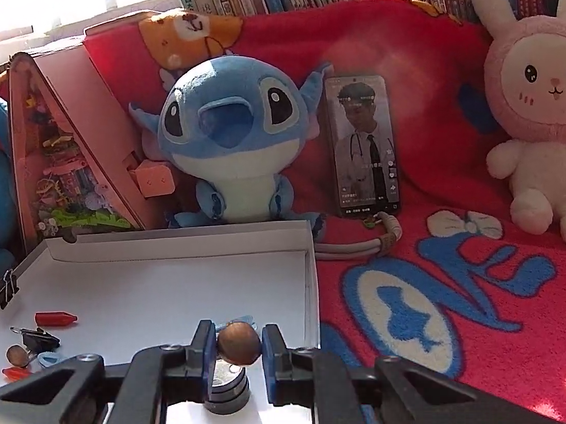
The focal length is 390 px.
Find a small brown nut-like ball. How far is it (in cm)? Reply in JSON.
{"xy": [237, 343], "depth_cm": 11.8}
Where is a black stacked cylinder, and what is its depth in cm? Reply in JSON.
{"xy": [228, 392], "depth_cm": 21.5}
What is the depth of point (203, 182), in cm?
38.4
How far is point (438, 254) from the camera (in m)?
0.328
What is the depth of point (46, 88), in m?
0.312
